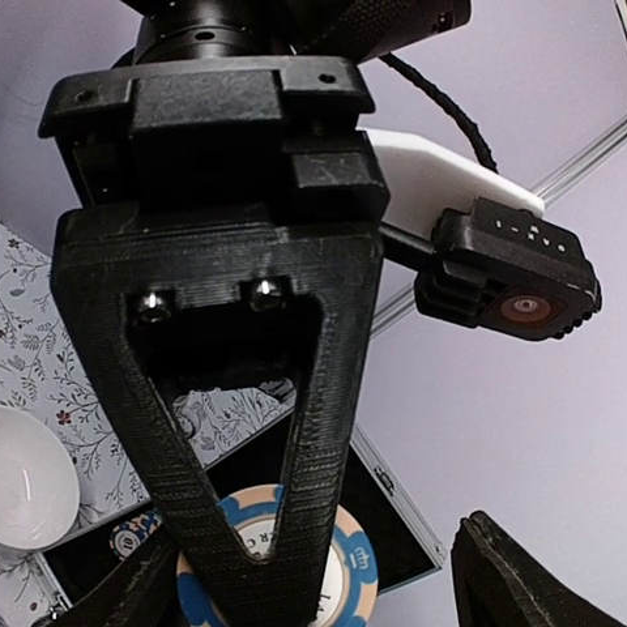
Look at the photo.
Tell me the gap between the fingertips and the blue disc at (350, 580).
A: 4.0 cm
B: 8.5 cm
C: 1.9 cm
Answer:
C
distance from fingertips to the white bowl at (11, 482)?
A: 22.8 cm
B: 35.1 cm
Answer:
B
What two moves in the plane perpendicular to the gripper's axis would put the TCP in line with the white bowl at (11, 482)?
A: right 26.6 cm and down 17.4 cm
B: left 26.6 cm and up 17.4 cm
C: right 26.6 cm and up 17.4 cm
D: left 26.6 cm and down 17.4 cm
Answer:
D
